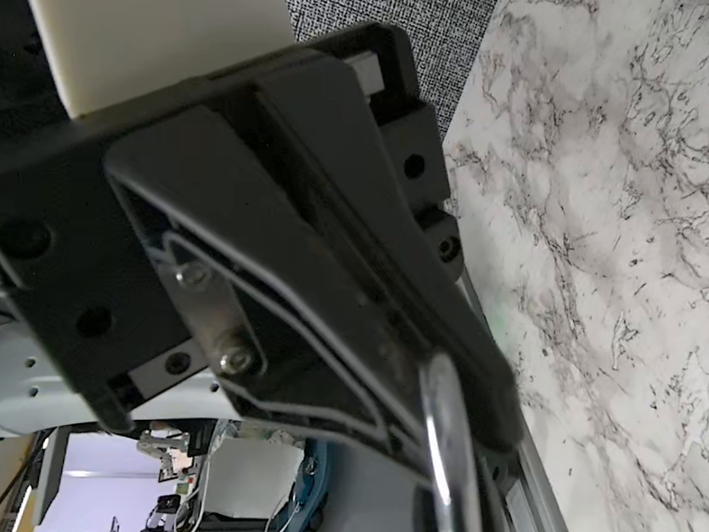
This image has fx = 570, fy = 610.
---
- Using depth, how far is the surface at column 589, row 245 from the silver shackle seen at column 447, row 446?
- Approx. 299 mm.
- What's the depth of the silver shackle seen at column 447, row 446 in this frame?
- Approx. 75 mm.
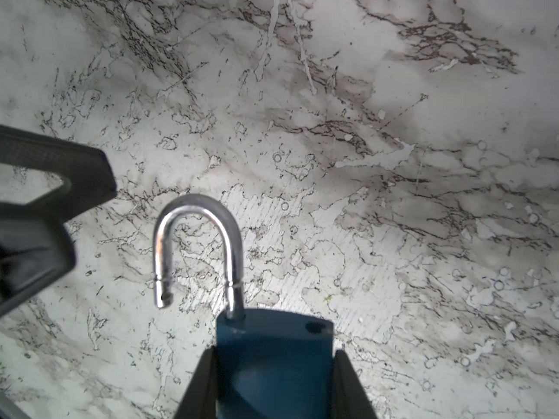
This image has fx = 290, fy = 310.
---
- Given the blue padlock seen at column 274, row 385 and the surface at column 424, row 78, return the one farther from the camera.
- The surface at column 424, row 78.
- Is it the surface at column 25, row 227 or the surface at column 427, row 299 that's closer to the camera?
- The surface at column 25, row 227.
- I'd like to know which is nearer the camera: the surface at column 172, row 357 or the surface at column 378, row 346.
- The surface at column 378, row 346.
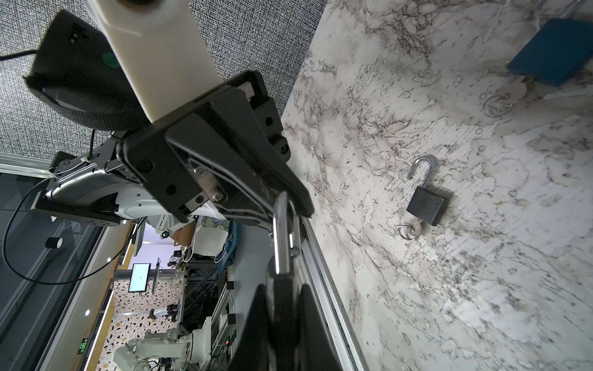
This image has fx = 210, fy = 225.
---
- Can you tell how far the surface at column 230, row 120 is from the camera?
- Approx. 108 mm.
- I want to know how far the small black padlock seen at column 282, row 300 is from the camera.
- Approx. 68 mm.
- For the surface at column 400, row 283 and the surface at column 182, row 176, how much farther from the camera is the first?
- Approx. 101 mm.
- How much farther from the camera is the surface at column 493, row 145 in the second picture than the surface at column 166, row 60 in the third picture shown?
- 56 mm.
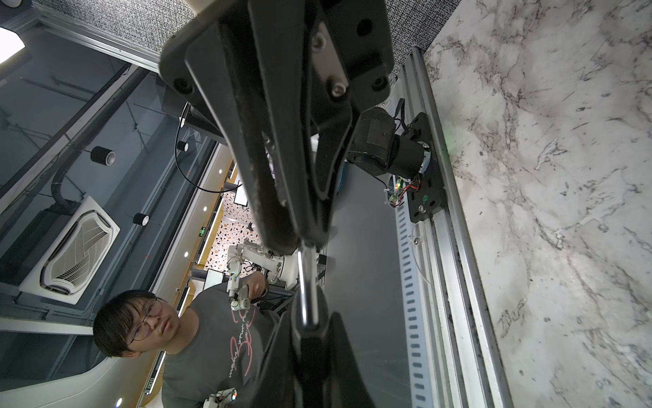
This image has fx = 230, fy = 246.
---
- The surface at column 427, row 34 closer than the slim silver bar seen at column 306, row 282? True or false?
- False.
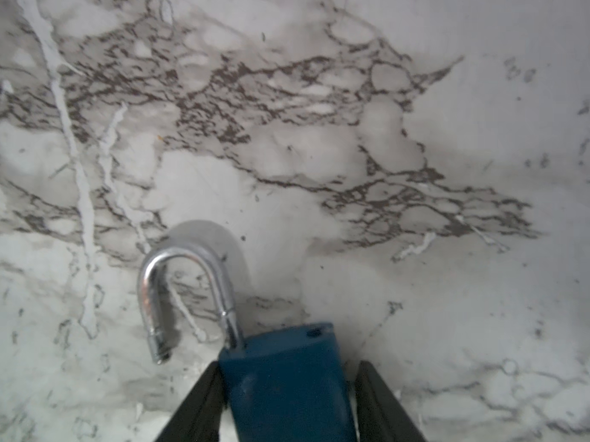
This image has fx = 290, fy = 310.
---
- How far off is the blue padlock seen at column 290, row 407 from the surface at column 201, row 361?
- Approx. 35 mm.
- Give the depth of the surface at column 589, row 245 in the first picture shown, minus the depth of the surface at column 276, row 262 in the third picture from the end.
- 267 mm.
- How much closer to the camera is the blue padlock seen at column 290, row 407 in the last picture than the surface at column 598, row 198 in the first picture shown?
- 253 mm.
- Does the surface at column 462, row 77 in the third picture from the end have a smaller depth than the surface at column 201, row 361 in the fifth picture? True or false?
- False.
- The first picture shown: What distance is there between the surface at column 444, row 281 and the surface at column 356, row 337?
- Approx. 16 mm.
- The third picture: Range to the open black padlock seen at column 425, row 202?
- Approx. 210 mm.
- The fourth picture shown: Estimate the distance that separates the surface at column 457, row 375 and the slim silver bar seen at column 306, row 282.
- Approx. 292 mm.
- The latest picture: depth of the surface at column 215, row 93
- Approx. 94 mm.
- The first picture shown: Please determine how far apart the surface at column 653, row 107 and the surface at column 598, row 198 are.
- Approx. 62 mm.
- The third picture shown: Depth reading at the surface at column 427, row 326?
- Approx. 201 mm.
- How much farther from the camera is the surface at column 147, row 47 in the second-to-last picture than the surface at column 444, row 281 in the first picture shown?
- 541 mm.
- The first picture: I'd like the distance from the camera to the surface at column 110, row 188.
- Approx. 120 mm.
